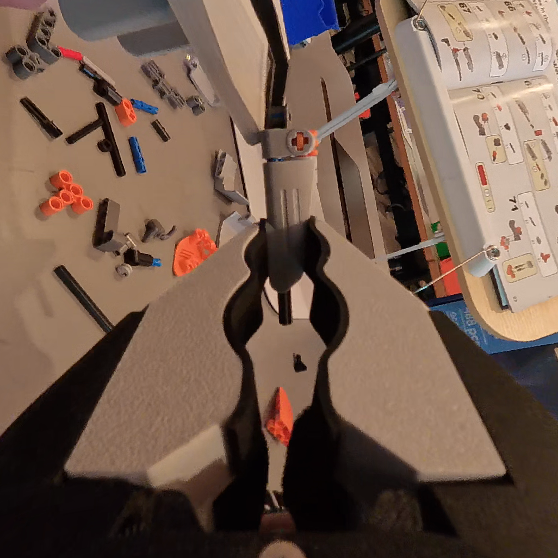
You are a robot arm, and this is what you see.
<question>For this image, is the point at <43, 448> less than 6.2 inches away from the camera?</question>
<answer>Yes</answer>
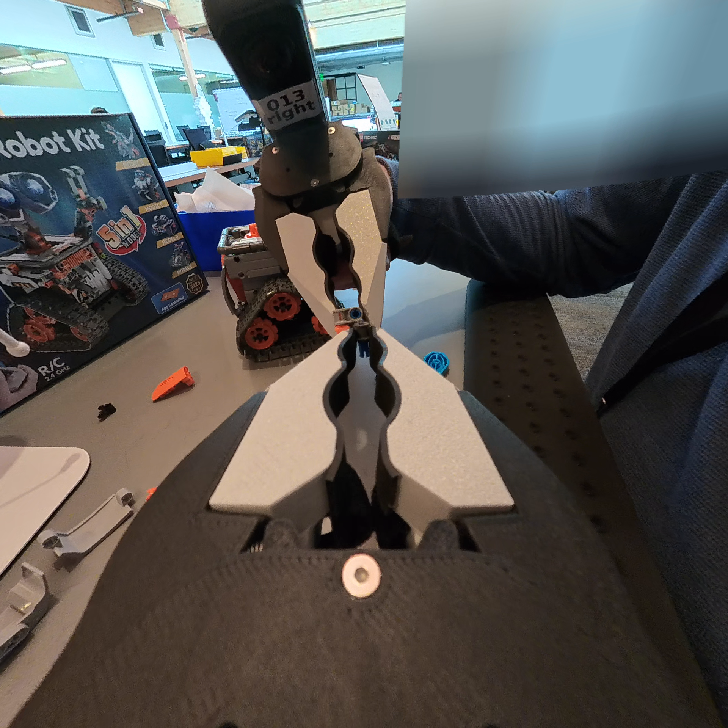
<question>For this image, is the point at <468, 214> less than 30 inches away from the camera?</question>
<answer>Yes</answer>
